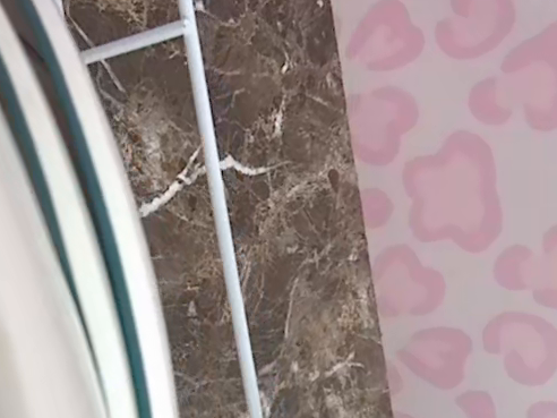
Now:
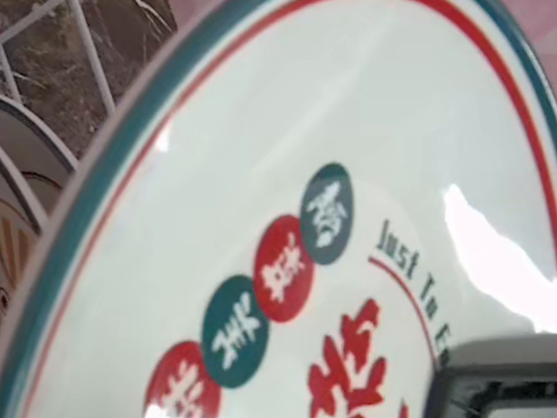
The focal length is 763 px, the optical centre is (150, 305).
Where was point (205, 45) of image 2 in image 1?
moved
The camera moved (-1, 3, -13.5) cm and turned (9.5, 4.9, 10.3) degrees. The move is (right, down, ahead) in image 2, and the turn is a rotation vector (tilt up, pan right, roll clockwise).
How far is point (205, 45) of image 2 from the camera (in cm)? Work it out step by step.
Same point in image 1: it moved, so can't triangulate
Estimated depth ≈ 9.6 cm
